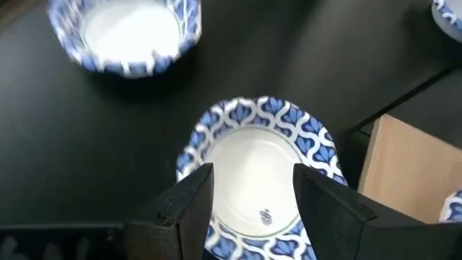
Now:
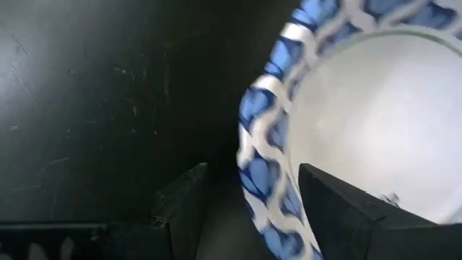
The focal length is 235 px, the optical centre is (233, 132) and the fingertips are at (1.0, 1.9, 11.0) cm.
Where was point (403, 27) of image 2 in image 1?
[250, 124]
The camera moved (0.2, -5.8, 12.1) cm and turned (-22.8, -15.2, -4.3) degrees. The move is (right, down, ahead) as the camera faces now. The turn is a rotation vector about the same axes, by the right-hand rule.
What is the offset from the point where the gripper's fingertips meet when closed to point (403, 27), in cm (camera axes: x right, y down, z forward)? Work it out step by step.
Match in image 1: (250, 124)
Lens distortion: small
With the camera's turn undone = (250, 124) rotated by (22.8, 15.2, 4.3) degrees = (326, 24)
Disparity in x = 326 - 403 = -77 px
Pixels from centre = 326 - 233 = 93 px
Depth = (focal length * move right - pixels from centre * move ahead) / disparity = (235 * 0.2 - 93 * 12.1) / (-77) = (47 - 1125.3) / (-77) = -1078.3 / (-77) = 14.0 cm
Right of the camera: about 10.3 cm
Down from the camera: about -6.4 cm
From the fingertips = (right, down, depth) - fingertips = (10.3, -6.4, 14.0) - (1.0, 1.9, 11.0) = (9.3, -8.3, 3.0) cm
Would closing now pinch that exact spot? no
